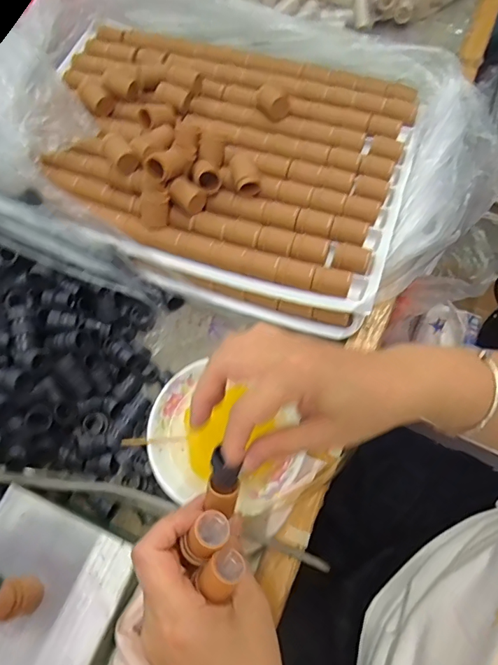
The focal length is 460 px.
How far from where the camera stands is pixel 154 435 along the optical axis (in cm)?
39.4

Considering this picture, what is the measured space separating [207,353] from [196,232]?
0.395 feet

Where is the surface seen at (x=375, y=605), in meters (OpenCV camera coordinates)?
(0.104, 0.224, 0.377)

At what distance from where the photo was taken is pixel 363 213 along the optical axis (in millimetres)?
447

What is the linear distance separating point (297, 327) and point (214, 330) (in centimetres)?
8.5

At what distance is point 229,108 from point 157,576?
0.473m

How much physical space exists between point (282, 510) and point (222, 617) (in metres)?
0.115

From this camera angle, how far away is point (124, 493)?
37.4 centimetres

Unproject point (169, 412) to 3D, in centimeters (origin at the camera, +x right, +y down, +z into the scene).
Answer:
(-7.1, 7.1, 41.0)

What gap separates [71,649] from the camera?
0.318 metres

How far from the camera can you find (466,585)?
0.294 meters

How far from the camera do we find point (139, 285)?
0.438 metres

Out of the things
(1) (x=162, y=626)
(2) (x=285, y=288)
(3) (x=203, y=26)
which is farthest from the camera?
(3) (x=203, y=26)

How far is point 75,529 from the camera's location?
347mm

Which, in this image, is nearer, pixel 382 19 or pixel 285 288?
pixel 285 288

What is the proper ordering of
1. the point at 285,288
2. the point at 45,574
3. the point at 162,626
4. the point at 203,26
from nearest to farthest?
the point at 162,626, the point at 45,574, the point at 285,288, the point at 203,26

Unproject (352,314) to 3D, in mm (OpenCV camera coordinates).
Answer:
(95, -16, 423)

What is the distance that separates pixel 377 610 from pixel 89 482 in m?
0.256

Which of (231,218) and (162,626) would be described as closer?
(162,626)

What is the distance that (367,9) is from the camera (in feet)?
1.999

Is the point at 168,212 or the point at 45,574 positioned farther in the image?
the point at 168,212

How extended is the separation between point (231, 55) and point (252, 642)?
23.32 inches

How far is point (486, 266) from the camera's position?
76.5 centimetres
